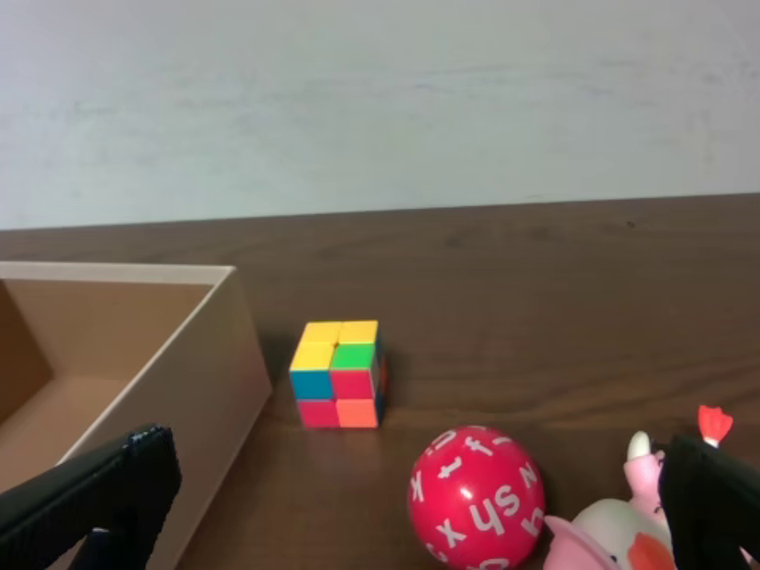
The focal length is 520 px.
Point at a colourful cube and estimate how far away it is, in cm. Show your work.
Location: (338, 369)
Opposite edges: (337, 322), (337, 426)
Apparent span = 426 - 322 = 104 px
Actual span ≈ 6.7 cm
Depth = focal length · actual span / apparent span = 520 · 6.7 / 104 = 33.5 cm
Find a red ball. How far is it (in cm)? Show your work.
Location: (477, 505)
Opposite edges: (409, 497), (543, 497)
Apparent span = 543 - 409 = 134 px
Actual span ≈ 5.9 cm
Depth = focal length · actual span / apparent span = 520 · 5.9 / 134 = 22.9 cm
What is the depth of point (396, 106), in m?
0.56
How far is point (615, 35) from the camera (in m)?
0.51
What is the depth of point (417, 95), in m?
0.55
